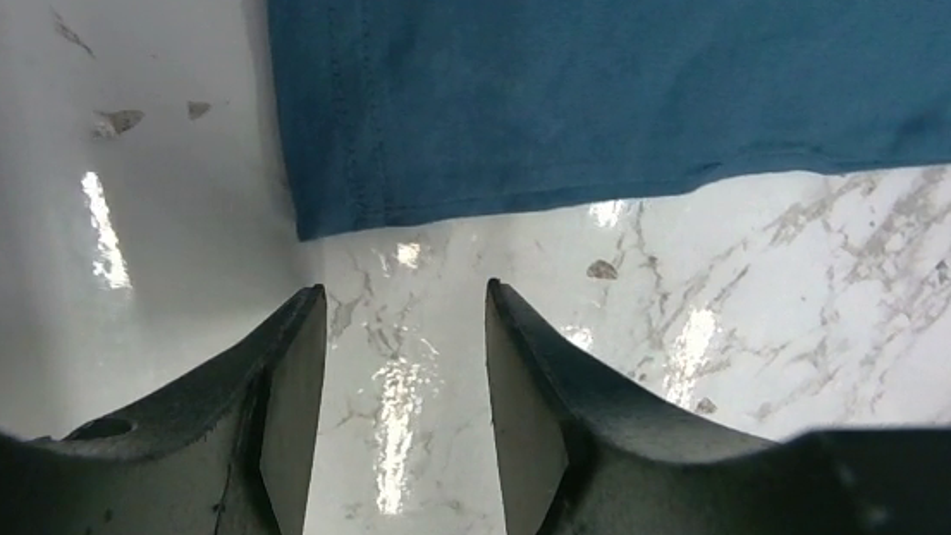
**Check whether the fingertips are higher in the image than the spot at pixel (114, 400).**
Yes.

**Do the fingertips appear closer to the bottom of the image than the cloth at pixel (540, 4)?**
Yes.

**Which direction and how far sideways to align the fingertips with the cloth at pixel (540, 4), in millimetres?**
Probably 29 mm right.

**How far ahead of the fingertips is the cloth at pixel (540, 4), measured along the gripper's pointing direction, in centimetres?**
The cloth at pixel (540, 4) is 4.3 cm ahead.

